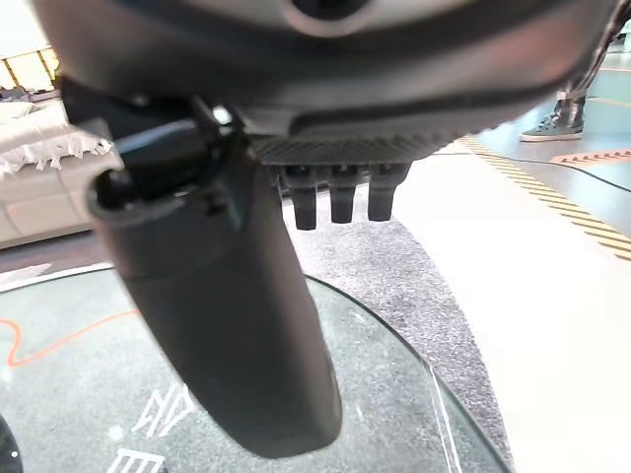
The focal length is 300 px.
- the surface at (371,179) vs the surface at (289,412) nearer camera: the surface at (289,412)
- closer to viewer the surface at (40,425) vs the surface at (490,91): the surface at (490,91)
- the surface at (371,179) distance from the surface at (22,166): 129.1cm
